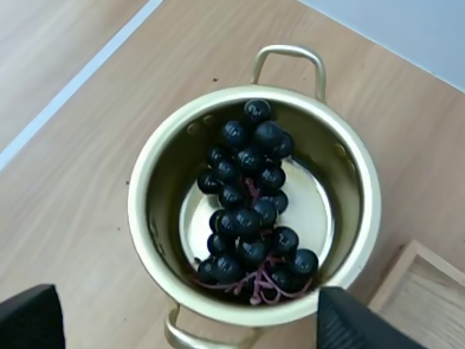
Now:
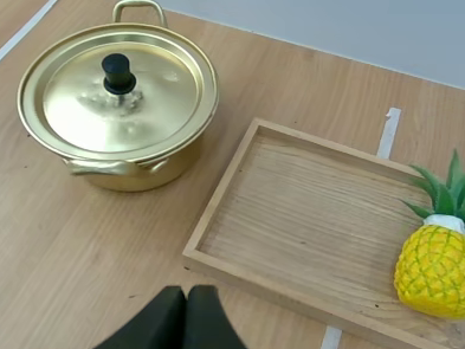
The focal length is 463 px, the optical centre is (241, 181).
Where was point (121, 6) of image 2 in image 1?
[266, 52]
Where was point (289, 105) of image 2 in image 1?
[460, 212]
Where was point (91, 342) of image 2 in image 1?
out of view
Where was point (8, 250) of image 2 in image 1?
[88, 342]
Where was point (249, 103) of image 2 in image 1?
[406, 195]
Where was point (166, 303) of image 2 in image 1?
on the gripper
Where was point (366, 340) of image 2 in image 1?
out of view
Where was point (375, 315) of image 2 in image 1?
out of view
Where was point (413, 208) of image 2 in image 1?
out of view
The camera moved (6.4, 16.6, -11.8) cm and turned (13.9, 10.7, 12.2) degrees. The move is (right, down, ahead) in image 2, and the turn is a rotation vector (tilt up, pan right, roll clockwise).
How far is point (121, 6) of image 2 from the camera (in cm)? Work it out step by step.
Same point in image 1: (266, 52)
Lens distortion: small
With the camera's turn undone = (266, 52) rotated by (-13.9, -10.7, -12.2) degrees = (165, 173)
Disparity in y = 173 - 6 = 167 px
Pixels from centre = 173 - 181 = -8 px
Depth = (focal length * move down - pixels from centre * move ahead) / disparity = (463 * 16.6 - (-8) * (-11.8)) / 167 = (7685.8 - 94.4) / 167 = 7591.4 / 167 = 45.5 cm
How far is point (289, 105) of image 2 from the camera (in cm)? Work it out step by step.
Same point in image 1: (460, 212)
Lens distortion: small
With the camera's turn undone = (460, 212) rotated by (-13.9, -10.7, -12.2) degrees = (381, 285)
Disparity in y = 285 - 105 = 180 px
Pixels from centre = 285 - 181 = 104 px
Depth = (focal length * move down - pixels from centre * move ahead) / disparity = (463 * 16.6 - 104 * (-11.8)) / 180 = (7685.8 - (-1227.2)) / 180 = 8913 / 180 = 49.5 cm
